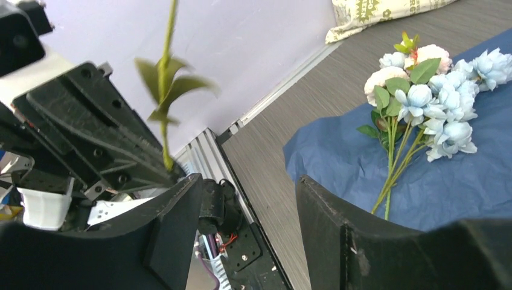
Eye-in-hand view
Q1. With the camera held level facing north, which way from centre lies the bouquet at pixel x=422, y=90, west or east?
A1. East

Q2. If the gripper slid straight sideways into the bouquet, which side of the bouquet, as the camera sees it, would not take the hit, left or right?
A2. Right

